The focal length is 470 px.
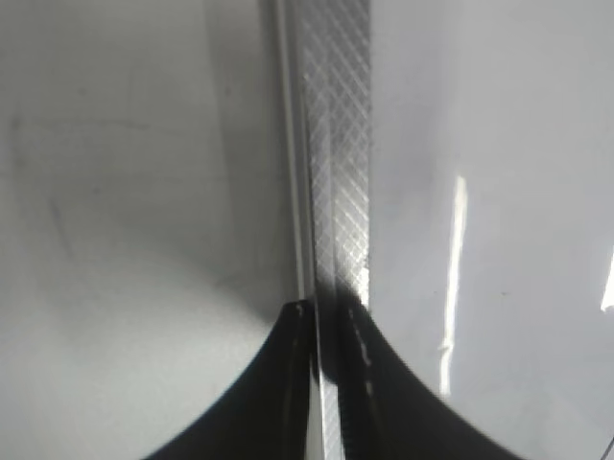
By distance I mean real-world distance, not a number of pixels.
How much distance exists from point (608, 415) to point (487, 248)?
111mm

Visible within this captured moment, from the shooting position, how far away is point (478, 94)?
115 millimetres

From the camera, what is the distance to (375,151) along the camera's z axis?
11.3 cm

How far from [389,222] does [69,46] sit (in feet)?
0.27

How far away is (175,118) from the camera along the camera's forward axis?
0.09m

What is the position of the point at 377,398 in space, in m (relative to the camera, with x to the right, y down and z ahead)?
(0.012, 0.030, 0.078)

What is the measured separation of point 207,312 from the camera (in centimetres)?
11.5

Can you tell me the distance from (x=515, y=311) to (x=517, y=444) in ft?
0.22

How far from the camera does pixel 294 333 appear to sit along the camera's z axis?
102mm

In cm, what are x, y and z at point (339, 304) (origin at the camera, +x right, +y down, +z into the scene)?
(0.8, 2.3, 11.8)

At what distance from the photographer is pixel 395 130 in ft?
0.37

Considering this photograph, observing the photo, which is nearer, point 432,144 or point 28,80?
point 28,80

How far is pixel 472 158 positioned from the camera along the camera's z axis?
0.404ft

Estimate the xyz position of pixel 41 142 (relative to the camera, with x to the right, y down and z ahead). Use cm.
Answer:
(-5.1, -1.4, 9.1)

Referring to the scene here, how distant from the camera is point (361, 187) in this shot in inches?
4.43

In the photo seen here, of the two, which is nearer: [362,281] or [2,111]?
[2,111]

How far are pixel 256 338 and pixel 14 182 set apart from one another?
6.7 cm

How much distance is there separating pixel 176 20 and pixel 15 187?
4.6cm

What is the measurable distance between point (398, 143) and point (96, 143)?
0.220 feet

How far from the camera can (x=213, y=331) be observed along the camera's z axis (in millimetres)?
119
